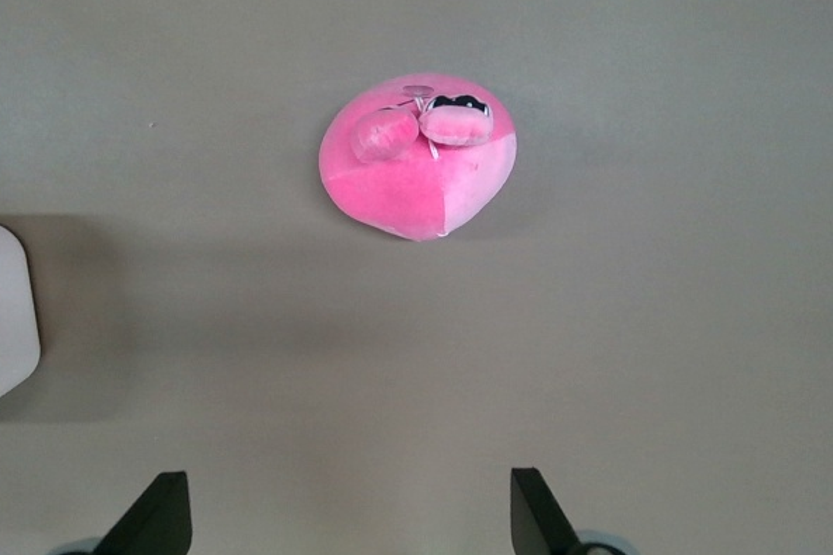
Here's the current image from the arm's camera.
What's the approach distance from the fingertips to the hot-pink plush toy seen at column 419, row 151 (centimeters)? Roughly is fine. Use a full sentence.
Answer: Along the tool axis, the hot-pink plush toy seen at column 419, row 151 sits beyond the tool tip by 29 cm.
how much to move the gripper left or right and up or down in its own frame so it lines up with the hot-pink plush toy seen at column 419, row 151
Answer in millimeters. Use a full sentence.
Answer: The sideways and vertical offset from the gripper's axis to the hot-pink plush toy seen at column 419, row 151 is 39 mm right and 130 mm up.
